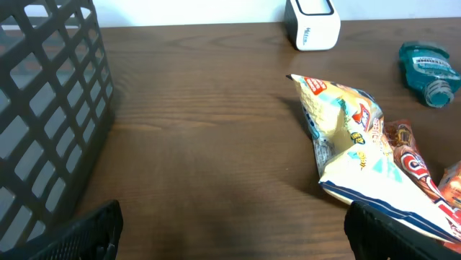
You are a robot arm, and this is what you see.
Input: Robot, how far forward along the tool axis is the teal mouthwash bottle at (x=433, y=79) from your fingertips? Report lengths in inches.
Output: 11 inches more.
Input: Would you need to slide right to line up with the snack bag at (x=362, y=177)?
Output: Yes.
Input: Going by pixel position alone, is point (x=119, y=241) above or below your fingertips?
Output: Point (x=119, y=241) appears below the fingertips in the image.
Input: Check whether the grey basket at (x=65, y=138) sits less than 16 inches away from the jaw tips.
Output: Yes.
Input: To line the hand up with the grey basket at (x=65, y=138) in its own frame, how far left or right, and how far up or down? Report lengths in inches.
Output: Shift 6 inches to the left and 1 inch down.
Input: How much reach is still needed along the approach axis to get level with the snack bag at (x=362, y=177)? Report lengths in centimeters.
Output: Around 8 centimeters forward.
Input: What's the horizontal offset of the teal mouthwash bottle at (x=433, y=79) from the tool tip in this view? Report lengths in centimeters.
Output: 31 centimeters to the right or so.
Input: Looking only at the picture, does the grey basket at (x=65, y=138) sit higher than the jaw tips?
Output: Yes.
